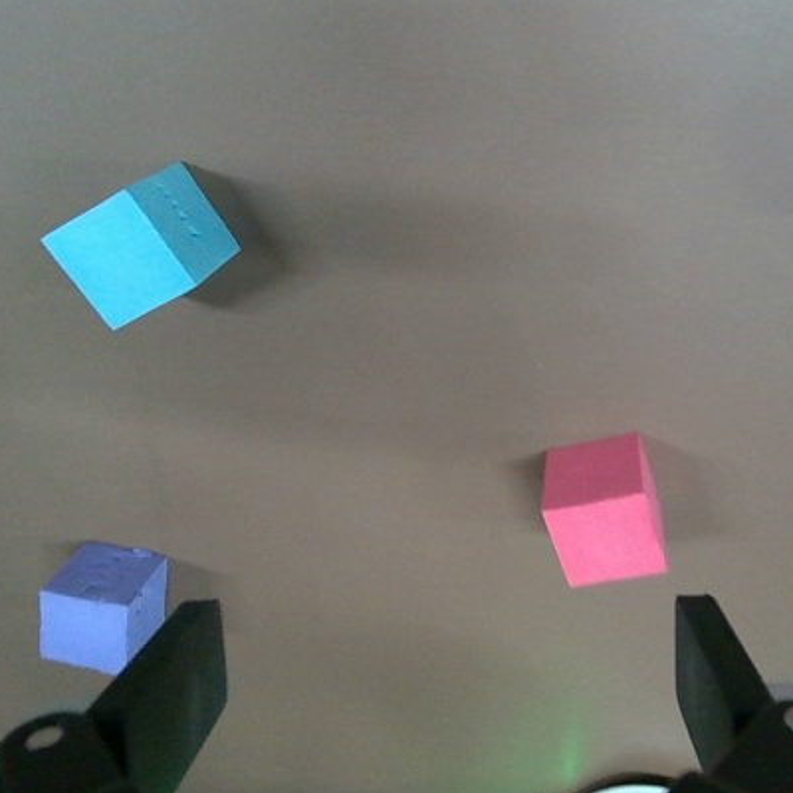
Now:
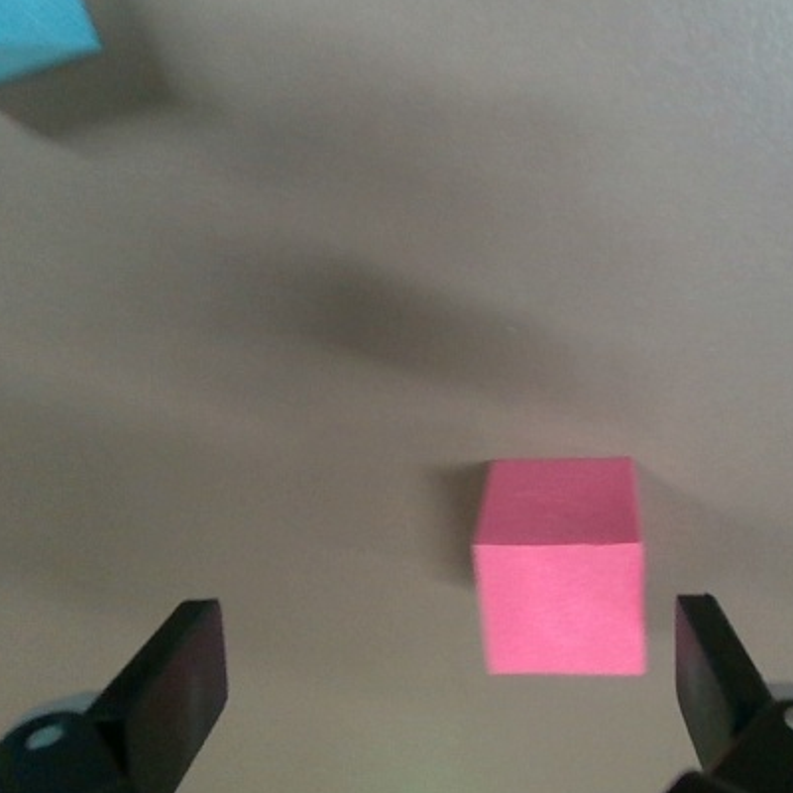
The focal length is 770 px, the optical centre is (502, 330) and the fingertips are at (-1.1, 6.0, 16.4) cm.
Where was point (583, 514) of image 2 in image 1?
[610, 477]
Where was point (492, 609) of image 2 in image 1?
[562, 549]
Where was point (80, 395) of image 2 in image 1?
[274, 460]
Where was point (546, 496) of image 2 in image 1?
[584, 470]
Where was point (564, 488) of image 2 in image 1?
[596, 462]
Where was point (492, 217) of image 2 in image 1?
[516, 296]
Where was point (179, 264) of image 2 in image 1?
[320, 367]
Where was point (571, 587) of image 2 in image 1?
[609, 527]
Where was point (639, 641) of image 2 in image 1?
[660, 552]
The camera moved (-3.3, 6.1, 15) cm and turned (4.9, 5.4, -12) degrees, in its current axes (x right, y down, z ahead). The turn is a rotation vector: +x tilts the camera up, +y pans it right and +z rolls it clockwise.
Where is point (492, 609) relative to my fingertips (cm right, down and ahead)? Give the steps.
Match in image 1: (562, 549)
Lens distortion: small
Without the rotation = (562, 549) rotated by (-4.9, -5.4, 12) degrees = (435, 622)
Shift in x = 435 - 492 = -57 px
Pixels from centre = 435 - 502 = -67 px
Depth = (focal length × move right - pixels from centre × move ahead) / shift = (770 × (-3.3) - (-67) × 15) / (-57) = (-2541 - (-1005)) / (-57) = -1536 / (-57) = 26.9 cm
Right of the camera = (x - centre x) × depth / focal length = (492 - 502) × 26.9 / 770 = -0.3 cm
Down from the camera = (y - centre y) × depth / focal length = (609 - 330) × 26.9 / 770 = 9.7 cm
From the fingertips = (right, down, depth) - fingertips = (-0.3, 9.7, 26.9) - (-1.1, 6.0, 16.4) = (0.8, 3.7, 10.5) cm
If I closed now, would that point be between the fingertips? no
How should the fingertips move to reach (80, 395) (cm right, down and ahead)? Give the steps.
Match in image 1: (274, 460)
Lens distortion: small
Without the rotation = (274, 460) rotated by (-4.9, -5.4, 12) degrees = (158, 473)
Shift in x = 158 - 80 = 78 px
Pixels from centre = 158 - 502 = -344 px
Depth = (focal length × move right - pixels from centre × move ahead) / shift = (770 × (-3.3) - (-344) × 15) / 78 = (-2541 - (-5160)) / 78 = 2619 / 78 = 33.6 cm
Right of the camera ≈ -18.6 cm
Down from the camera ≈ 2.9 cm
From the fingertips = (right, down, depth) - fingertips = (-18.6, 2.9, 33.6) - (-1.1, 6.0, 16.4) = (-17.5, -3.1, 17.2) cm
If I closed now, would that point be between the fingertips? no
